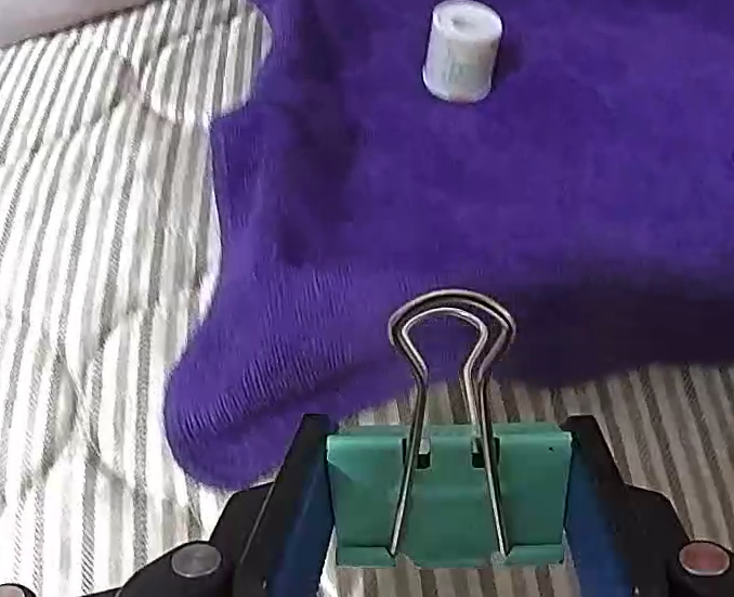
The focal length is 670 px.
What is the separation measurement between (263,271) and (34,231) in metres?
0.113

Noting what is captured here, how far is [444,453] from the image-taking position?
0.358 ft

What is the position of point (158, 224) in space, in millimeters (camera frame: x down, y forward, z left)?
(-26, 230, 76)

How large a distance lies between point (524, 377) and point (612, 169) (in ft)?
0.339

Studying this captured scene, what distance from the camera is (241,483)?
0.179m

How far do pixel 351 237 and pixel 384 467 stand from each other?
0.388 ft

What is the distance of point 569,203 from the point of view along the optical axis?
23.7 cm

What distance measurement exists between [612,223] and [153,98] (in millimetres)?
198

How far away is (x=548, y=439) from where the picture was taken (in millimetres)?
105

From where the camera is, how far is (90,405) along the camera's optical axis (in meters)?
0.192

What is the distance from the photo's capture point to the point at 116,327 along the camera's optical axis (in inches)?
8.17

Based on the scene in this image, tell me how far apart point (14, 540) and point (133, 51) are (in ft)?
0.728

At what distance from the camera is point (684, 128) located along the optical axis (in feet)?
0.872

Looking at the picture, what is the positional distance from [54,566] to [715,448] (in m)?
0.205

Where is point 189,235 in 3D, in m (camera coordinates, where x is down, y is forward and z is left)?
(-0.022, 0.229, 0.063)

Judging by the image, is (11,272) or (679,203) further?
(679,203)

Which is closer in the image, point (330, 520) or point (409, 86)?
point (330, 520)

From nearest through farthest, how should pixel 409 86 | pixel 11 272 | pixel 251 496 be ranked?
pixel 251 496
pixel 11 272
pixel 409 86

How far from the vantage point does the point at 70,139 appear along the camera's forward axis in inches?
10.02

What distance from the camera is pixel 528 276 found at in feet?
0.583

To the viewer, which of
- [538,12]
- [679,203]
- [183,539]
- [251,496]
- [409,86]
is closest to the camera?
[251,496]

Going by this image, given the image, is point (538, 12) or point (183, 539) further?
point (538, 12)

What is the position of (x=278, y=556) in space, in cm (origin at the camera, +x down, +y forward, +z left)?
(3.5, 8.5, 1.3)
